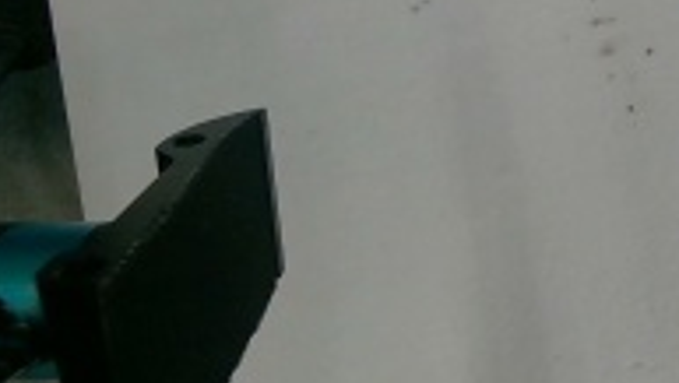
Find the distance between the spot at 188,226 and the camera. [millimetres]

85

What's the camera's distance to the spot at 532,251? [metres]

0.259

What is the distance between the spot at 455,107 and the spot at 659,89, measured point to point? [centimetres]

7.3

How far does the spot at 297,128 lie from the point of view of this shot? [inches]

10.6

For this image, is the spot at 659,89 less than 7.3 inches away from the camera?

No.

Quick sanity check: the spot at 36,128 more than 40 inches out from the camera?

No.

